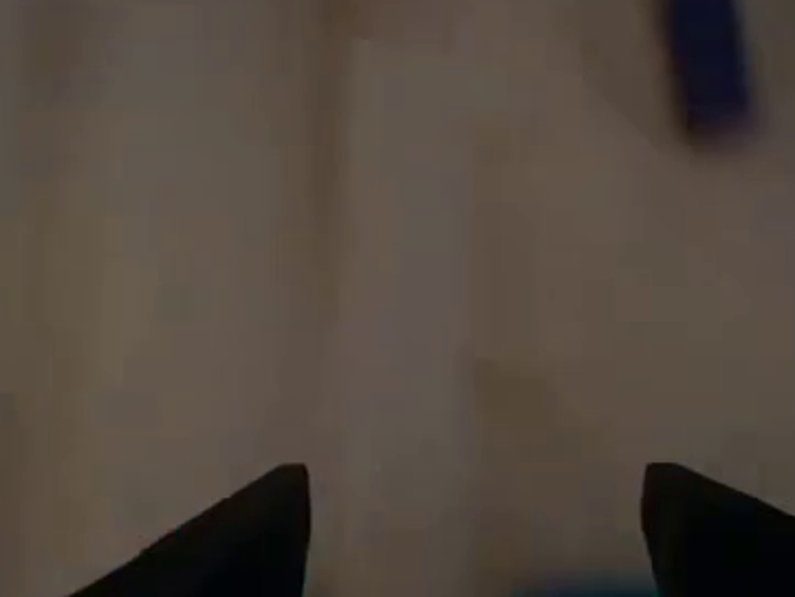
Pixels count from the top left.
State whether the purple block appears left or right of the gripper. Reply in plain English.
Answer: Right.
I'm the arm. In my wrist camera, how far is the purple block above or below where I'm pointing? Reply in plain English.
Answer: Just 7.8 centimetres up.
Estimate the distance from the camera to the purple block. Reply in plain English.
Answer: Close to 26.4 centimetres.
